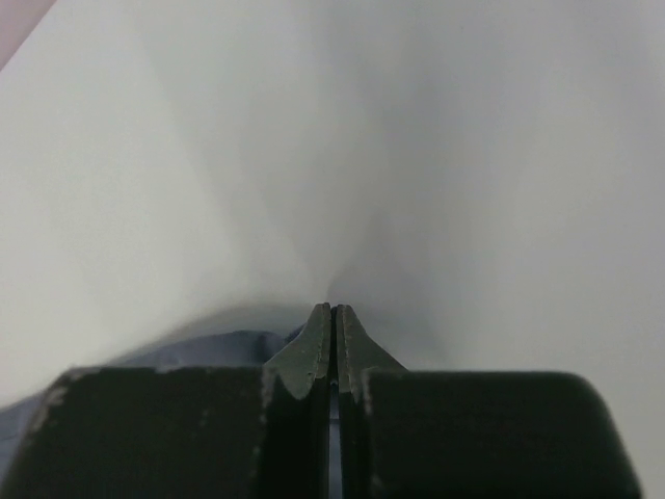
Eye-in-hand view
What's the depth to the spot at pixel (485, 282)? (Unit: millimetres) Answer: about 141 millimeters
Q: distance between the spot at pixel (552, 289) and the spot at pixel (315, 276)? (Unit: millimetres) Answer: about 91 millimeters
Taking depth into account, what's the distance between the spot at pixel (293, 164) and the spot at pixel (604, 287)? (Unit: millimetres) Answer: about 123 millimeters
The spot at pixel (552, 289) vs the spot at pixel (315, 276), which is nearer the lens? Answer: the spot at pixel (552, 289)
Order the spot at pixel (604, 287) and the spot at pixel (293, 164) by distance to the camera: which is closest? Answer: the spot at pixel (604, 287)
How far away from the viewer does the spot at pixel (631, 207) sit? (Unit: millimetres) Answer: about 119 millimeters
